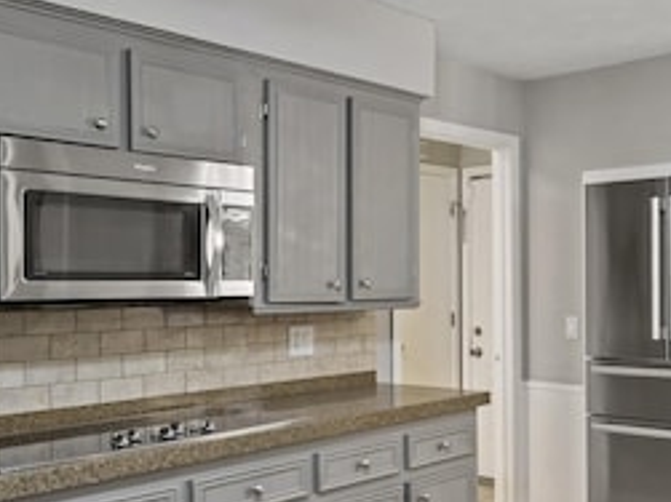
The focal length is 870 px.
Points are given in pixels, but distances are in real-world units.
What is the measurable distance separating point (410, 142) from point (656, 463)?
1.93 meters

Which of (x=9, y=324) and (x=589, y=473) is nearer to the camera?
(x=9, y=324)

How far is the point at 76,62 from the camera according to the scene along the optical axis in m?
2.72

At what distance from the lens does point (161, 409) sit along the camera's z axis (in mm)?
3151

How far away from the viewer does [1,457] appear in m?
2.40

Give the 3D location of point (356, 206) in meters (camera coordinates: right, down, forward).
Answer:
(0.10, -0.17, 3.44)

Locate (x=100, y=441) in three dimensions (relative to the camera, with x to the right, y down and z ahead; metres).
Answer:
(-0.63, 0.54, 2.57)

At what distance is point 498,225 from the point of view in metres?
4.66

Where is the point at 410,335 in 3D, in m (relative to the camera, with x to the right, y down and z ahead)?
(0.54, 0.60, 6.13)

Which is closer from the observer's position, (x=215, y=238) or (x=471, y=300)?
(x=215, y=238)

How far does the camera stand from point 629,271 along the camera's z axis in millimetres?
4067

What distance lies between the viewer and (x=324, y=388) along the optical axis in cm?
365

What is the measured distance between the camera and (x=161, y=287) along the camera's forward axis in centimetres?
284

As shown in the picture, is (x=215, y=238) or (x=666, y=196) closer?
(x=215, y=238)

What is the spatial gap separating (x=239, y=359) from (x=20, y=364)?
0.82 meters

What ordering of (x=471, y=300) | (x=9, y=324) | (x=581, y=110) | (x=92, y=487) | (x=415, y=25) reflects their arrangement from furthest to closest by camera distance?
(x=471, y=300) → (x=581, y=110) → (x=415, y=25) → (x=9, y=324) → (x=92, y=487)

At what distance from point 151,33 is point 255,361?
4.19ft

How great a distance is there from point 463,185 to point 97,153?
11.4ft

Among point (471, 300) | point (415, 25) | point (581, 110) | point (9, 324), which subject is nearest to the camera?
point (9, 324)

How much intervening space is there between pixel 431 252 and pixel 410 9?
104 inches

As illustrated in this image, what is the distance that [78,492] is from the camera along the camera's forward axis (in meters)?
2.34

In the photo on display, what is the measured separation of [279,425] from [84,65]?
1.20 metres

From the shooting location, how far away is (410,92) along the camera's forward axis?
367 centimetres
